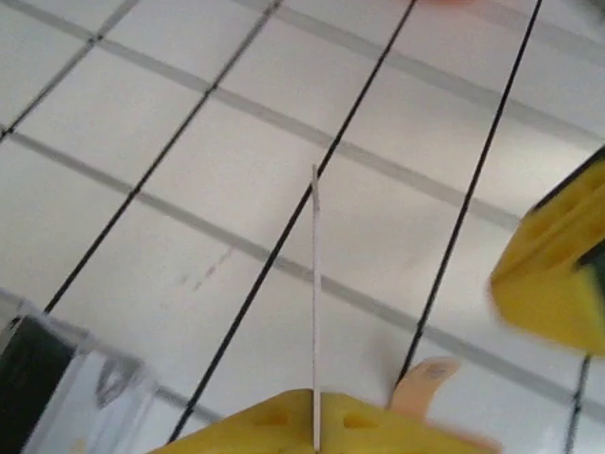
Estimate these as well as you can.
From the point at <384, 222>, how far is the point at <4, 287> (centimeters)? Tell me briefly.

23.5 cm

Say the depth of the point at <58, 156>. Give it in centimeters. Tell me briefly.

35.6 cm, roughly.

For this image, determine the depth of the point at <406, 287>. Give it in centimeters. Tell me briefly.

About 33.8 cm.

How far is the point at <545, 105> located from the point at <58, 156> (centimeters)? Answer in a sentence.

That's roughly 36.2 cm.

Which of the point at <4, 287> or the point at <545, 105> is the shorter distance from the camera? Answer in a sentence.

It's the point at <4, 287>.

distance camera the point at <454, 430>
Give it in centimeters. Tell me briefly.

29.9 cm.

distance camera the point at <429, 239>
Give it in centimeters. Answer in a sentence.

The point at <429, 239> sits about 35.5 cm away.

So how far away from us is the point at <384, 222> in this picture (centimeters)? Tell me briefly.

Maybe 35.8 cm.

